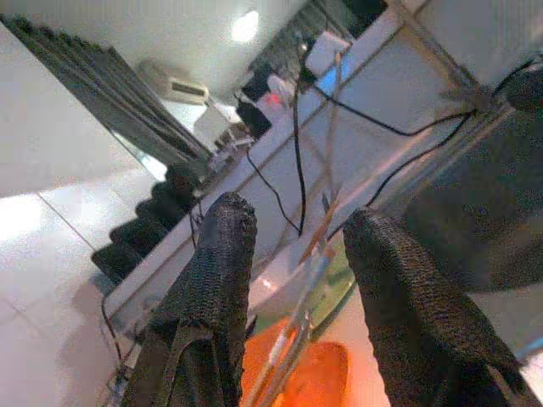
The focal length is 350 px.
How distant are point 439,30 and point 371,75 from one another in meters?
0.128

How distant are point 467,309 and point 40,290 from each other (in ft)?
2.914

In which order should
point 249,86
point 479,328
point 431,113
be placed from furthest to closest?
point 249,86, point 431,113, point 479,328

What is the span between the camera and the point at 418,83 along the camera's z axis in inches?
22.63

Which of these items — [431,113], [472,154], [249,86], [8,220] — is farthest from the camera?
[8,220]

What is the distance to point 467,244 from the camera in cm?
50.4

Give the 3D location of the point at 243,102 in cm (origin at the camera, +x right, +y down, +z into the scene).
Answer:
(-6.0, -20.8, 70.4)

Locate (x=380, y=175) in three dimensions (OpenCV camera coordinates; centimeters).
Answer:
(19.9, -5.0, 62.1)

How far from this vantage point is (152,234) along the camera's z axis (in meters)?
0.804

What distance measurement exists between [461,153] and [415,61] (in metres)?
0.178

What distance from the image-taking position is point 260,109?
696mm

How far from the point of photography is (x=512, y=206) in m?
0.511

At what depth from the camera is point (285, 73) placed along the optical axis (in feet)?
2.170

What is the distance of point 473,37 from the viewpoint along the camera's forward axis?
554 millimetres

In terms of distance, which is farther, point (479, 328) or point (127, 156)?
point (127, 156)

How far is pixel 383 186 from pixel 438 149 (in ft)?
0.366

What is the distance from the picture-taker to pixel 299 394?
315 millimetres

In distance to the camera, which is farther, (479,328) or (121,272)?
(121,272)

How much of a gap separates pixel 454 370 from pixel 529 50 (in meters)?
0.683

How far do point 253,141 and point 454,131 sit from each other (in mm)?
372

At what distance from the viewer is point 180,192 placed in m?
0.760

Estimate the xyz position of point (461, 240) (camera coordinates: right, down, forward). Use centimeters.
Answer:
(28.5, 5.7, 50.4)
